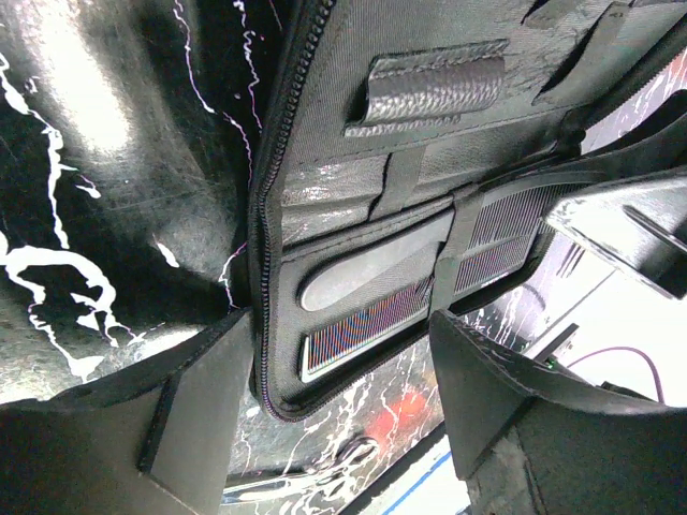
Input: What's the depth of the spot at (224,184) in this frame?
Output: around 119 mm
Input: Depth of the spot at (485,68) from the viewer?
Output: around 127 mm
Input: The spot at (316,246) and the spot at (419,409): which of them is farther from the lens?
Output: the spot at (419,409)
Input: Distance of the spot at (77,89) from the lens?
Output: around 85 mm
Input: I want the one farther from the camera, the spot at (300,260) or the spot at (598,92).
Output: the spot at (598,92)
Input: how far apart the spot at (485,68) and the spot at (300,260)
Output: around 85 mm
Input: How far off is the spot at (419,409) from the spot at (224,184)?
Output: around 277 mm
